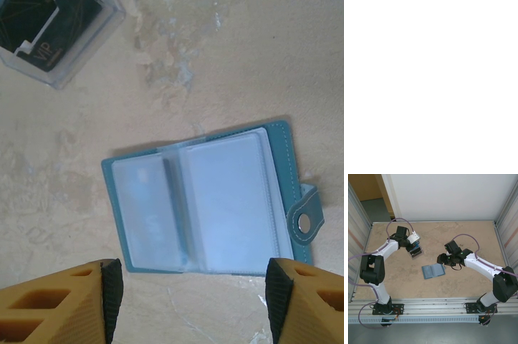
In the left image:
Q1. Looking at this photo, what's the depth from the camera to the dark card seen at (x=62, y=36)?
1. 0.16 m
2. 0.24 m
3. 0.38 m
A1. 2

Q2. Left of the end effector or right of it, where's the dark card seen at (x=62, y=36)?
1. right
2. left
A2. 2

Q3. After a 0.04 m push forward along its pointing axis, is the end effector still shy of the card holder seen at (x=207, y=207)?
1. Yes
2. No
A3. 1

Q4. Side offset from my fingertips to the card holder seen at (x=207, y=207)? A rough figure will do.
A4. Right: 0.01 m.

